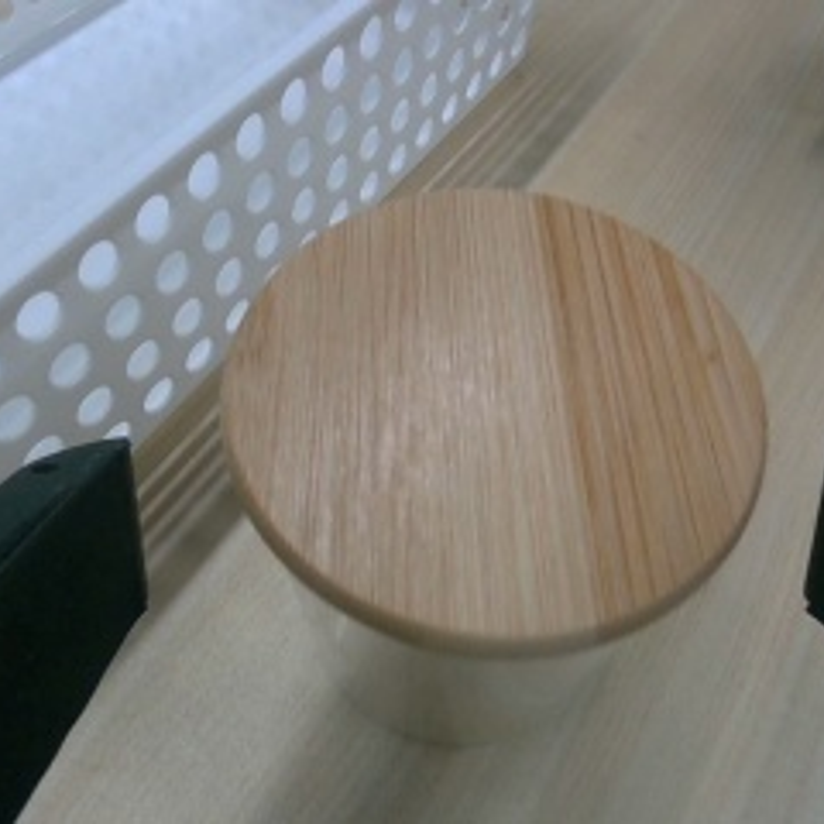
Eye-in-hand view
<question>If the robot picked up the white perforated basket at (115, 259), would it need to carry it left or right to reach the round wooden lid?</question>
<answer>Right.</answer>
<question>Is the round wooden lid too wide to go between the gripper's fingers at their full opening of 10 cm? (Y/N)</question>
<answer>N.</answer>
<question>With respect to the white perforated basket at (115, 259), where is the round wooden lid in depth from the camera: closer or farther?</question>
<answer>Closer.</answer>
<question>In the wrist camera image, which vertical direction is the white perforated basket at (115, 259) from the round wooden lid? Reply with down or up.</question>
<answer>Up.</answer>
